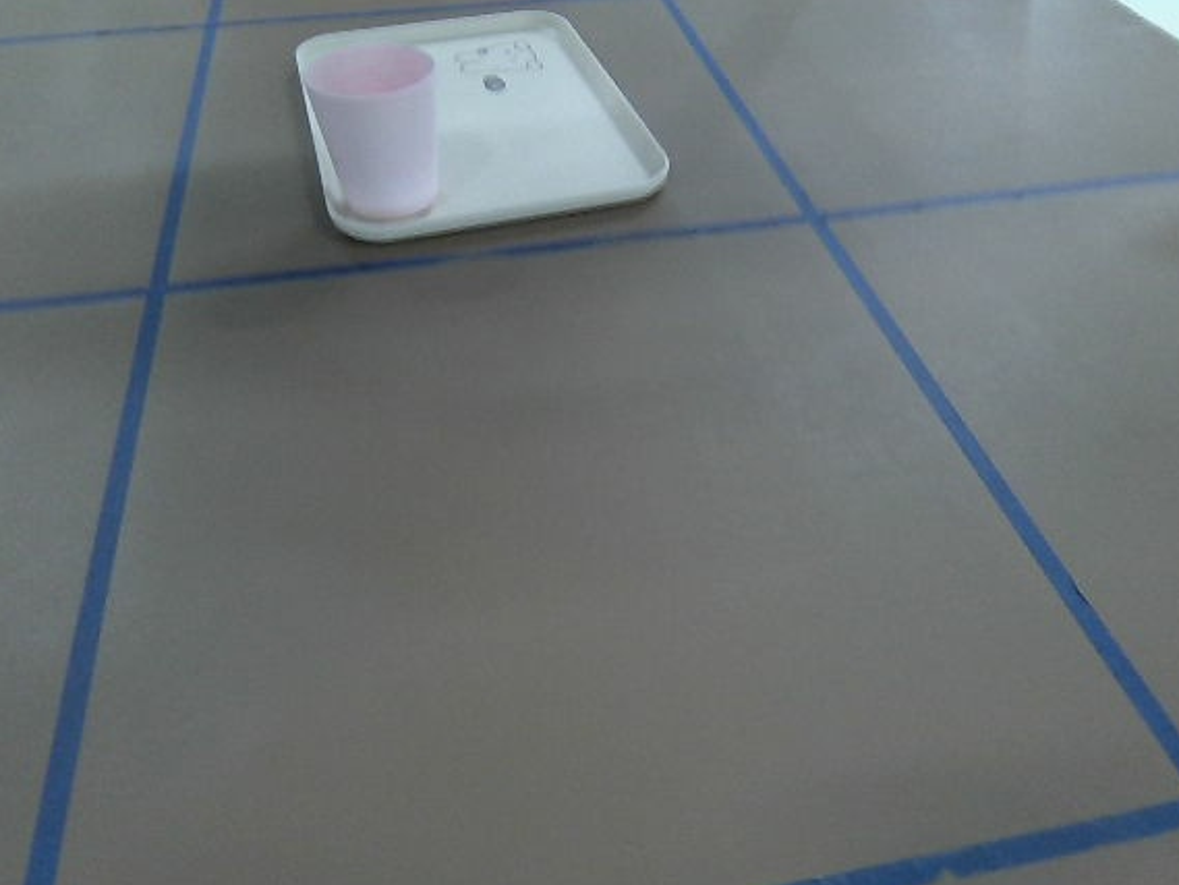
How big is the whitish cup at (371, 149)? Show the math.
Real size ≈ 10.2 cm
Opposite edges: (367, 44), (374, 218)
Size in the image = √((374 − 367)² + (218 − 44)²) = 174 px
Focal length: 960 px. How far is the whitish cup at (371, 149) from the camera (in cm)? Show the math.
Distance = focal length × real size ÷ size in the image = 960 × 10.2 ÷ 174 = 56.3 cm
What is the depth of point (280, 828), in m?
0.327
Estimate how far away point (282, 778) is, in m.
0.339
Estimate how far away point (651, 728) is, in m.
0.354
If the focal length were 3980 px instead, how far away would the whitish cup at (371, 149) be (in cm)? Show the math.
Distance = focal length × real size ÷ size in the image = 3980 × 10.2 ÷ 174 = 233.3 cm
